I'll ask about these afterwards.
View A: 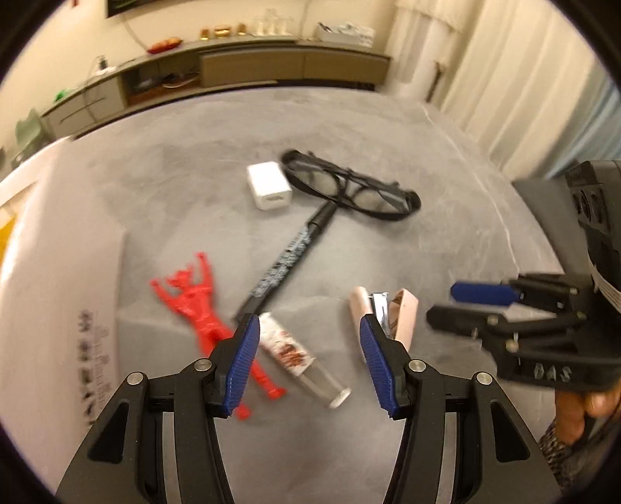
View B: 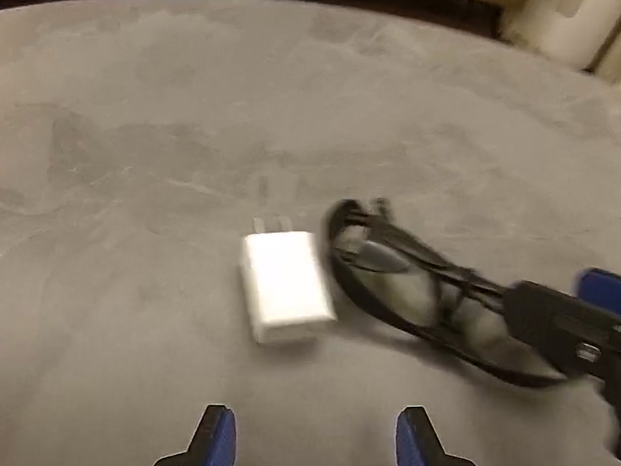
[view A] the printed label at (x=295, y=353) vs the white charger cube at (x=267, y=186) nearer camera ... the printed label
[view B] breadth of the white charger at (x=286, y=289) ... 3.5 cm
